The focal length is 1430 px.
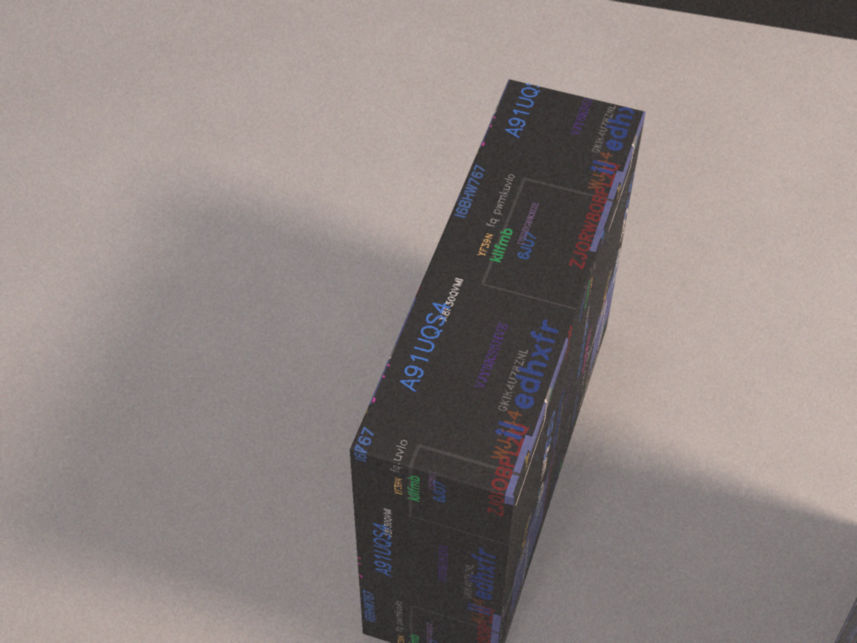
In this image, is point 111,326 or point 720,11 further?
point 720,11

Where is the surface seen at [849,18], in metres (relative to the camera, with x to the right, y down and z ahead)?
(0.594, -0.429, 2.020)

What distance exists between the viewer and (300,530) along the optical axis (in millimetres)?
655

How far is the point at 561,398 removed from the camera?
0.572 m

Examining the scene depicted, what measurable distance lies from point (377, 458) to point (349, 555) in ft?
0.526

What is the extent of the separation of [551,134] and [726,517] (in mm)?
201

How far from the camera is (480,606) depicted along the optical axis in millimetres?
565

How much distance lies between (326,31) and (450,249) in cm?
34.0

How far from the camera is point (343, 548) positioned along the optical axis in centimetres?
65.0

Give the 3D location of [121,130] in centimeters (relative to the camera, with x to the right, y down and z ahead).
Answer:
(-17.3, -10.8, 80.4)

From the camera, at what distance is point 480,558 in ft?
1.748

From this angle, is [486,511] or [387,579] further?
[387,579]

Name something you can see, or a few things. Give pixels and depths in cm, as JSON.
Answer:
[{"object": "box", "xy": [491, 371], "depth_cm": 52.0}]

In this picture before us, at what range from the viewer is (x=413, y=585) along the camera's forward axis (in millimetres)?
569

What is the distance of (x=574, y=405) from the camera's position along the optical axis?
65.0 cm

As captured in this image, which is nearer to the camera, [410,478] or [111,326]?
[410,478]

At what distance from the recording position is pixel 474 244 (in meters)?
0.556
